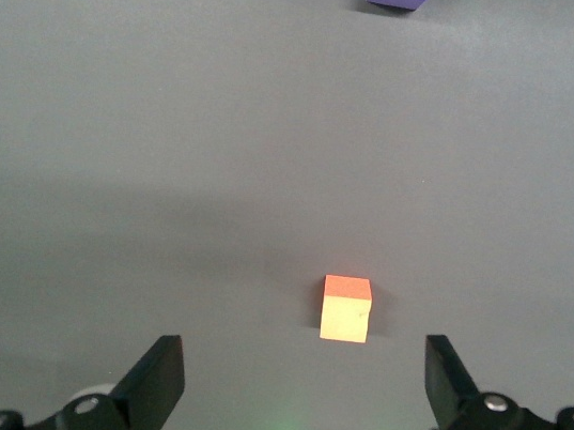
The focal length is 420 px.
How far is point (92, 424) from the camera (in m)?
0.102
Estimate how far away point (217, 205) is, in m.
0.557
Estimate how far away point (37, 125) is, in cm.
53.8
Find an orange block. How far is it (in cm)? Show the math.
Position in the image: (347, 298)
Opposite edges: (343, 341), (350, 277)
Size in pixels = sqrt((350 - 343)^2 + (341 - 277)^2) = 64 px
Actual size ≈ 8.4 cm
Distance = focal length * actual size / size in pixels = 420 * 8.4 / 64 = 55.1 cm
